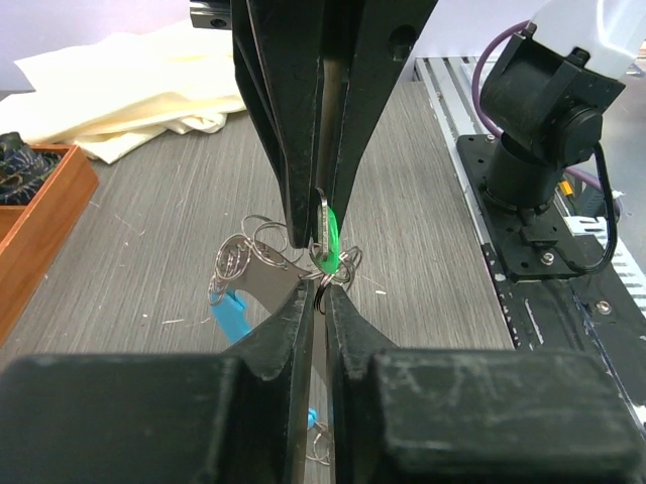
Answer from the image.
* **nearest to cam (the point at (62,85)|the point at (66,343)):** the point at (66,343)
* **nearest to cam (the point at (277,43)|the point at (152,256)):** the point at (277,43)
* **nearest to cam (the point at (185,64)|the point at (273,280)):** the point at (273,280)
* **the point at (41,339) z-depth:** 30.9 cm
